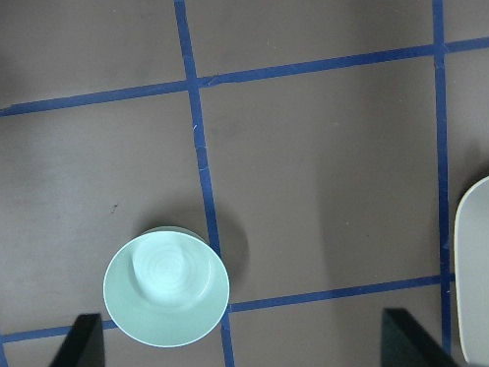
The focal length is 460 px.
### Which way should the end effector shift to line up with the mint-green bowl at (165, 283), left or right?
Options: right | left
left

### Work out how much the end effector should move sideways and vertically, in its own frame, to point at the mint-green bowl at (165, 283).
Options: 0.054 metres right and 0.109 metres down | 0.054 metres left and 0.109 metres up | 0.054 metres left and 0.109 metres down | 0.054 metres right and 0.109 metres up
0.054 metres left and 0.109 metres down

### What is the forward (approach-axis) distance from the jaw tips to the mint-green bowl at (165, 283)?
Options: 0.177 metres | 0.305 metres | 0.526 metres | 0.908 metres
0.305 metres

